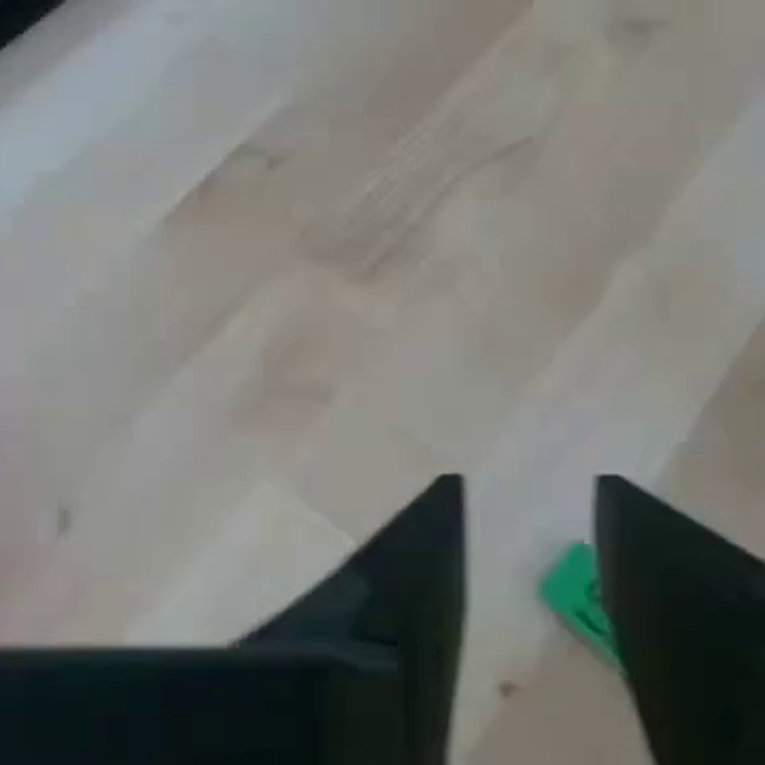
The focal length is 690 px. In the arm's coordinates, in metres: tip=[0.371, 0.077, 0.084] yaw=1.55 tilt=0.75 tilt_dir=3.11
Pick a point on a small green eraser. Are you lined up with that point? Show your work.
Small green eraser: pixel (572, 593)
Going straight down, the gripper lands at: (506, 584)
Offset right in the image ≈ 0.017 m
Offset up in the image ≈ -0.003 m
Image right, in the arm's axes = (cos(yaw), sin(yaw)) = (cos(1.55), sin(1.55)) = (0.021, 1.000)
Image up, in the arm's axes = (-sin(yaw), cos(yaw)) = (-1.000, 0.021)
Move = offset right * image right + offset up * image up = 0.017 * (0.021, 1.000) + (-0.003) * (-1.000, 0.021) = (0.003, 0.017) m
Target = tip + move = (0.371, 0.077) + (0.003, 0.017) = (0.374, 0.094) m
Distance to move = sqrt(0.003^2 + 0.017^2) = 0.017 m
Lined up (within 0.02 m)? 0.017 < 0.02, so yes
